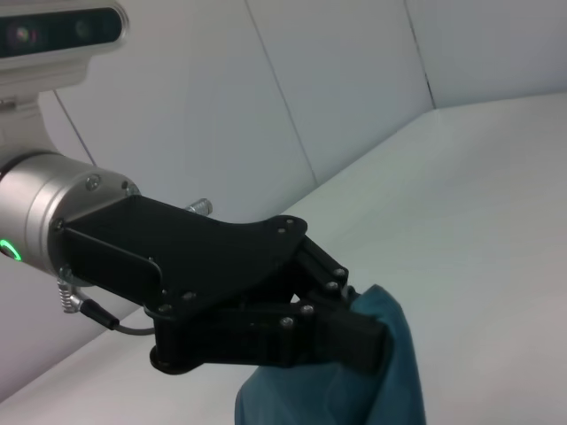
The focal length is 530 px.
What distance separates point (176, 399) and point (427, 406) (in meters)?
0.297

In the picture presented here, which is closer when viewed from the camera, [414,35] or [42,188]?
[42,188]

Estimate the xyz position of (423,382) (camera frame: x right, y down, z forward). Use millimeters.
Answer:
(122, 151, 487)

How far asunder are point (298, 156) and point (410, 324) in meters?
0.577

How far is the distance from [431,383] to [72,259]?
0.346 m

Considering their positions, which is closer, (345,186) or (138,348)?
(138,348)

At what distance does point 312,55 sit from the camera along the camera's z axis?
1.065m

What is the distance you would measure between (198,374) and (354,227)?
1.112 ft

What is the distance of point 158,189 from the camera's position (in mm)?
925

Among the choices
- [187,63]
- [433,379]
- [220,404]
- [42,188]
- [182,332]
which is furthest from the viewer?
[187,63]

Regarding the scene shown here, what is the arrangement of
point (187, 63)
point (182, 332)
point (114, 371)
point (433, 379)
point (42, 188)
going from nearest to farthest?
1. point (182, 332)
2. point (42, 188)
3. point (433, 379)
4. point (114, 371)
5. point (187, 63)

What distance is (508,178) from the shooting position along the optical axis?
2.592 ft

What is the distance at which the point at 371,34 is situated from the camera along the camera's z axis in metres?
1.144

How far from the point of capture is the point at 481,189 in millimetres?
793

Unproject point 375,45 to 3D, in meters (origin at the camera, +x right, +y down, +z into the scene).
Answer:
(0.184, -0.361, 1.154)

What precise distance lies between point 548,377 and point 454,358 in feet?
0.278

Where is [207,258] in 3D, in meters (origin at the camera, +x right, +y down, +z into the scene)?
(-0.035, 0.019, 0.231)

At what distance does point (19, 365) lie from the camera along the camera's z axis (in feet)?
2.678

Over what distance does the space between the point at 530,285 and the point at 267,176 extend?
1.950 ft

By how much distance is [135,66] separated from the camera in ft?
2.852

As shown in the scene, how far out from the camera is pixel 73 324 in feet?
2.811

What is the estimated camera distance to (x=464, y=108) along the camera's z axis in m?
1.186

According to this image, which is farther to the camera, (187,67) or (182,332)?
(187,67)
